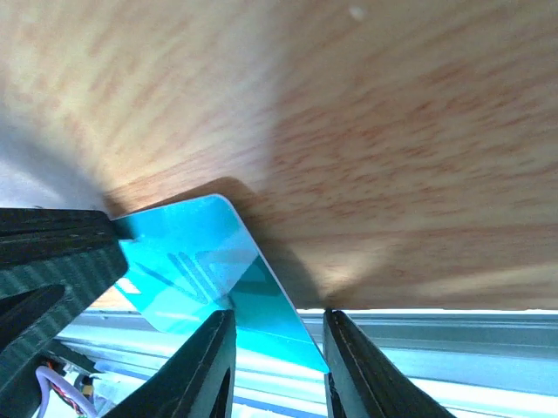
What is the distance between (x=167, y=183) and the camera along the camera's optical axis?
0.244 feet

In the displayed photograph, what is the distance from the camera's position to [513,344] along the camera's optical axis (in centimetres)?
9.0

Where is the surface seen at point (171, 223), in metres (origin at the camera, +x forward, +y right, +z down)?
(0.083, -0.025, 0.004)

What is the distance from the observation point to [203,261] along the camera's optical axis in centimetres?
8.8

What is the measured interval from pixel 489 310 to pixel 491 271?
14mm

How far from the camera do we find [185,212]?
0.077 meters

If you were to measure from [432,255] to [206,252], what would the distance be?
0.051m

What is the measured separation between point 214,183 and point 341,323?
0.045 meters

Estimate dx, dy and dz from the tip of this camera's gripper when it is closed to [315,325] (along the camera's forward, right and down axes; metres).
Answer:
(0.013, 0.012, 0.004)

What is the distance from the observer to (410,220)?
0.059 m

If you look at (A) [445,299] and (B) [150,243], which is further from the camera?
(B) [150,243]

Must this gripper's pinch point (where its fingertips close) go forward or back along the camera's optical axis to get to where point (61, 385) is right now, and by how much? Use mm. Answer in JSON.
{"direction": "forward", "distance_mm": 241}

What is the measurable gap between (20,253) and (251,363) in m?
0.111

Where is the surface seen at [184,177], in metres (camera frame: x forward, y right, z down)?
(0.071, -0.019, -0.006)

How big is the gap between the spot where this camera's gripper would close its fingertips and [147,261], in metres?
0.043

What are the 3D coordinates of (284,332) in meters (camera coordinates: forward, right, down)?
(0.091, 0.002, 0.033)

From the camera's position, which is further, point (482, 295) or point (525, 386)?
point (525, 386)

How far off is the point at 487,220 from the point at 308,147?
3.0 centimetres

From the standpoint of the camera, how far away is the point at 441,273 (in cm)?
6.6

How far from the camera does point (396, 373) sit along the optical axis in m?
0.061

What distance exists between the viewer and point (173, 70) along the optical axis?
0.052 meters

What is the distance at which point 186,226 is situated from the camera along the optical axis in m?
0.081

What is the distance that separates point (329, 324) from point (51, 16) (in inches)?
3.28

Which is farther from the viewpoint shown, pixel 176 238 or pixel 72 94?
pixel 176 238

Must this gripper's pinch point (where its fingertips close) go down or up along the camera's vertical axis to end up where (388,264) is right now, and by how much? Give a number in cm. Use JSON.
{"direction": "up", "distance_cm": 2.2}
